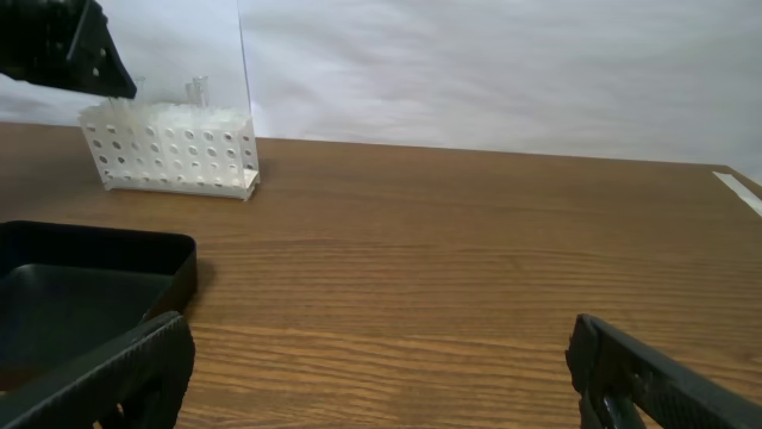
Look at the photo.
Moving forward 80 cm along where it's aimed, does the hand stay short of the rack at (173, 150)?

no

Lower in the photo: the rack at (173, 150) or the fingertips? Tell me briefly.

The fingertips are lower in the photo.

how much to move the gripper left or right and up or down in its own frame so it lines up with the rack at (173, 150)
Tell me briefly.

You'd move 24.0 cm left and 6.7 cm down.

